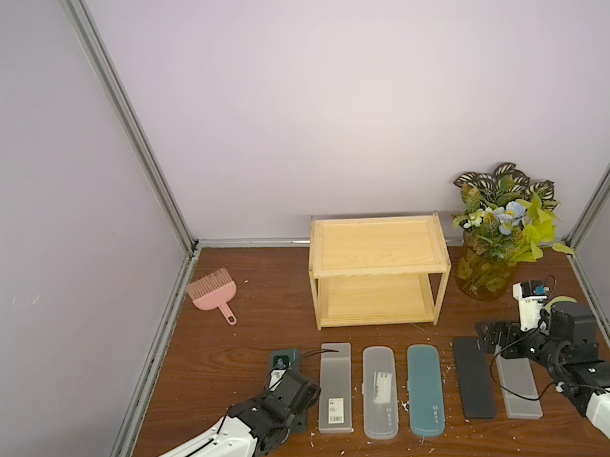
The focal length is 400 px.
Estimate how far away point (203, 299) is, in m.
1.10
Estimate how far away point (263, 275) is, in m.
1.17
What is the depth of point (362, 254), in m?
0.92
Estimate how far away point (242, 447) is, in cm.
56.6
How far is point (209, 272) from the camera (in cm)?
116.5
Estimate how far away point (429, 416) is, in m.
0.88
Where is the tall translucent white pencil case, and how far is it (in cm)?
(518, 380), 92.5 cm
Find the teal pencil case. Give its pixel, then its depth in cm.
(423, 360), 97.4 cm
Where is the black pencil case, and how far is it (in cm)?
(475, 389), 92.4 cm
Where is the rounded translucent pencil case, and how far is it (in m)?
(380, 391), 0.908 m
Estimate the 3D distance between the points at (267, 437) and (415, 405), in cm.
38.6
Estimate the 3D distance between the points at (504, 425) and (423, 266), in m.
0.39
